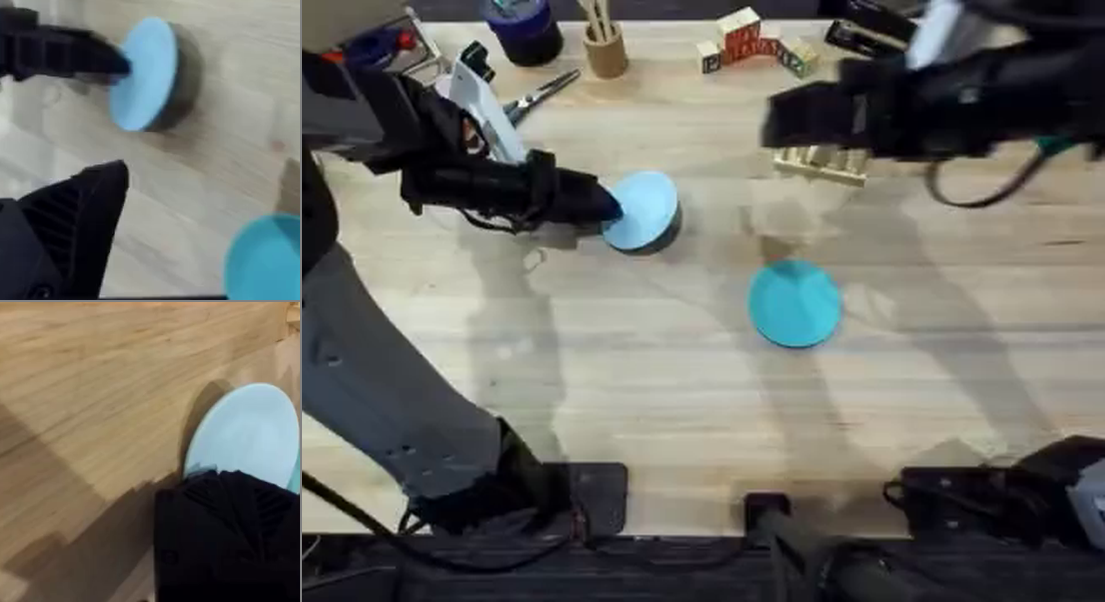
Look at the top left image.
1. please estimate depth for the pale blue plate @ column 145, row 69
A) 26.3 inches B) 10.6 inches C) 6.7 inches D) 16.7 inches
D)
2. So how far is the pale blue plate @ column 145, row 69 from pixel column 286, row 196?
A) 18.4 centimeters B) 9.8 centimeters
A)
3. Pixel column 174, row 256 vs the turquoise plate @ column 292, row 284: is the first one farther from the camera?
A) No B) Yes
B)
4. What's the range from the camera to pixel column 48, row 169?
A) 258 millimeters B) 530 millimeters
B)
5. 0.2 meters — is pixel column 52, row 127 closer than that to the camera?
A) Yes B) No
B)
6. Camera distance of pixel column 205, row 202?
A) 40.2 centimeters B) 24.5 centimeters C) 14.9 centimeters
A)
